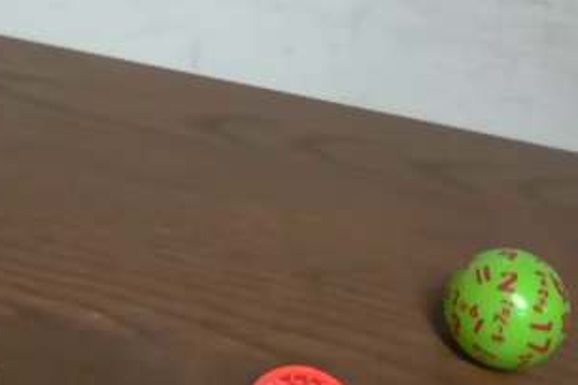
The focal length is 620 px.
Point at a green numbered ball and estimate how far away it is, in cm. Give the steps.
Position in the image: (509, 299)
Edge pixels: (465, 351), (551, 266)
Apparent size = sqrt((551 - 465)^2 + (351 - 266)^2) = 121 px
True size ≈ 6.5 cm
Distance from the camera = focal length * true size / apparent size = 620 * 6.5 / 121 = 33.3 cm
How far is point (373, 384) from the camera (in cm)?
32.1
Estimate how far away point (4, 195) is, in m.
0.386
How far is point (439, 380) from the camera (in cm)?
33.4
